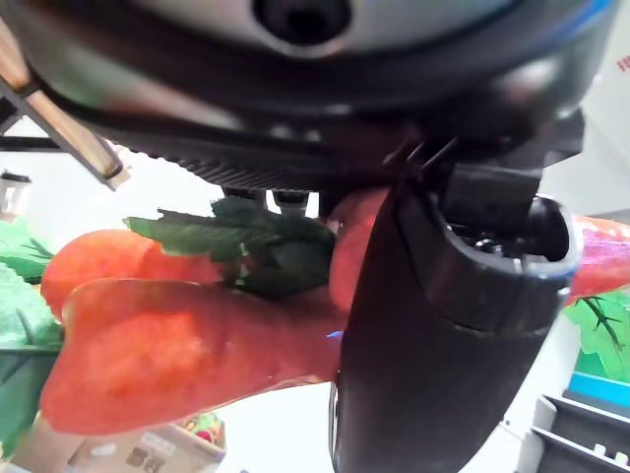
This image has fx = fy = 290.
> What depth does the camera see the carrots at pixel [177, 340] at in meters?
about 0.069 m
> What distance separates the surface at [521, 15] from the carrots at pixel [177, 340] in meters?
about 0.084 m
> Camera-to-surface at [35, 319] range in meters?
about 0.082 m
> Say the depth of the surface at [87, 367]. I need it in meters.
about 0.066 m
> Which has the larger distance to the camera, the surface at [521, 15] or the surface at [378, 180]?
the surface at [378, 180]
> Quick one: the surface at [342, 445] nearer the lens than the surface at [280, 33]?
nope
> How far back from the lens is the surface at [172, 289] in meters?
about 0.076 m
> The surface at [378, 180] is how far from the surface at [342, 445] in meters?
about 0.064 m
